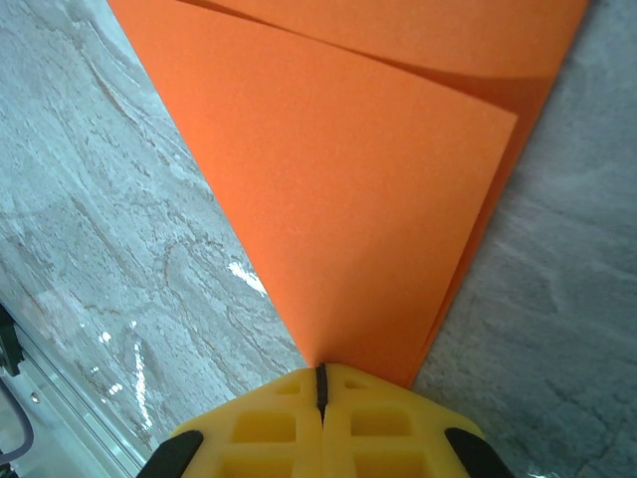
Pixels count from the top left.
Need depth of the spot at pixel (93, 182) from the camera. Report lengths in cm. Round it.
~13 centimetres
Looking at this photo, what's the depth of the spot at pixel (46, 60) (cm)? Round it.
~12 centimetres
How much more remote from the camera is the spot at pixel (236, 216) than the spot at pixel (442, 241) (cm)? Round it.
~3 centimetres
Depth estimate for the spot at pixel (259, 272), please. Report lengths in cm. Round it.
~9 centimetres
If I drew a straight line from the spot at pixel (29, 369) to the spot at pixel (442, 241), how long would it be (cm)? Round it.
~37 centimetres
How far back from the lens is the spot at pixel (29, 369) (cm)? Round it.
~31 centimetres
please estimate depth for the spot at pixel (84, 90)
Report lengths in cm. Round it.
~12 centimetres
